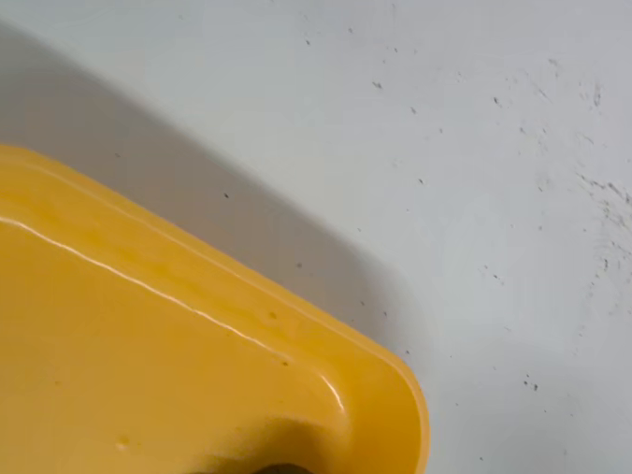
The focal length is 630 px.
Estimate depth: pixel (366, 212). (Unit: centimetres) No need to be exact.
Depth: 38cm.
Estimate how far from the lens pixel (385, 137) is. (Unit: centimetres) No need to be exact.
Somewhere near 39cm.
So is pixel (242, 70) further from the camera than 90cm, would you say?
no
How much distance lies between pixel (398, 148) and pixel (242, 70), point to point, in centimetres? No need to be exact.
Roughly 10cm.
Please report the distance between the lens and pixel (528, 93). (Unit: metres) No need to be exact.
Approximately 0.45m.
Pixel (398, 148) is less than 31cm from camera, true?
no
